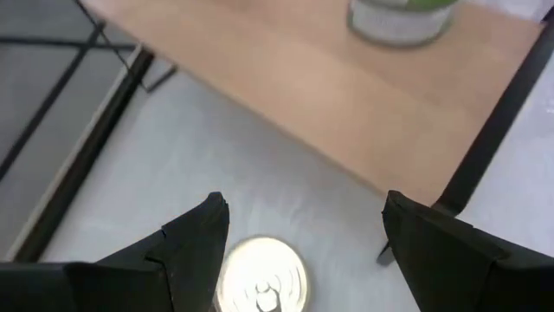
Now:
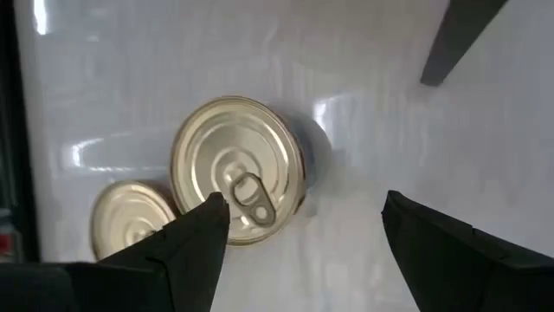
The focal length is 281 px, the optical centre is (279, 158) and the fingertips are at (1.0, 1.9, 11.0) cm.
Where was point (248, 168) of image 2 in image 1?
[273, 285]
